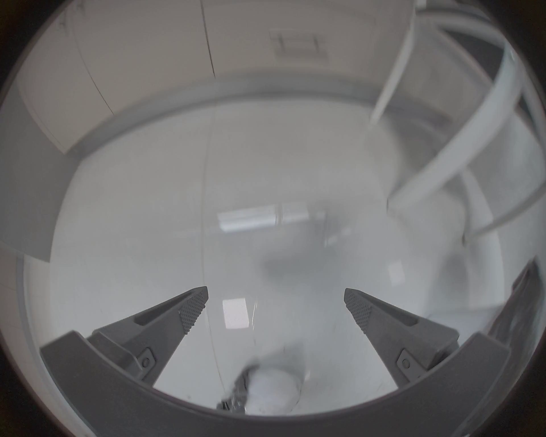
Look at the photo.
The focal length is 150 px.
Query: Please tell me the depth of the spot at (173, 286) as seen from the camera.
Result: 0.205 m.
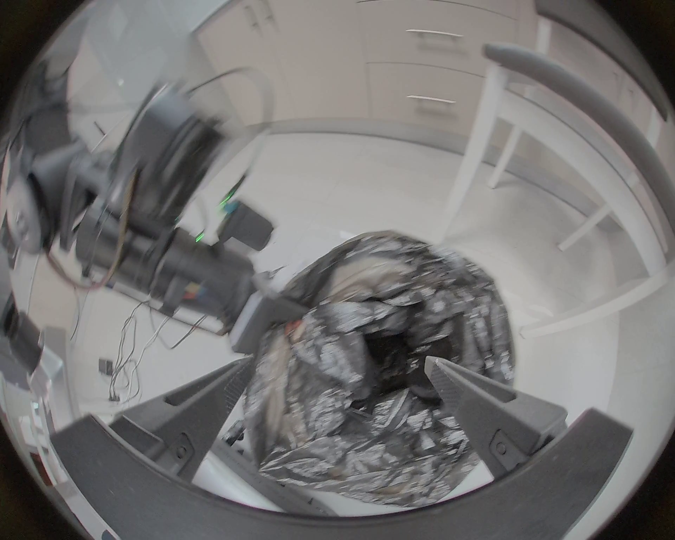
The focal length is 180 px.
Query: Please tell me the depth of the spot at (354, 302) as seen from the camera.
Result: 0.178 m.
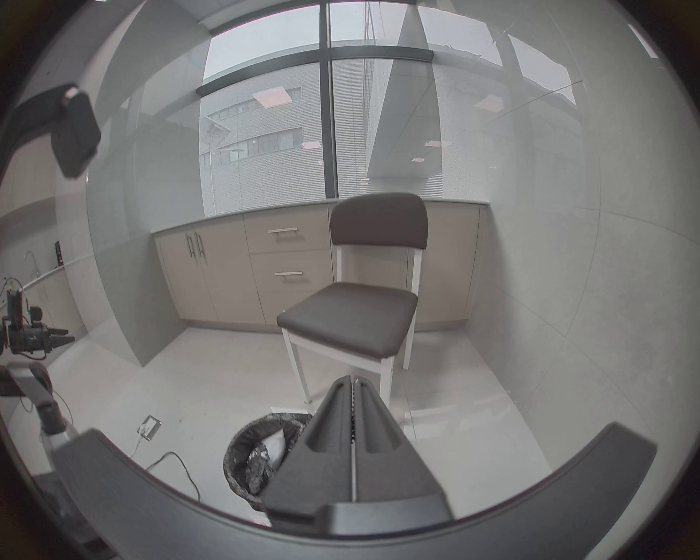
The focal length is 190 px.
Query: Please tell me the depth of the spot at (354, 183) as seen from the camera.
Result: 1.248 m.
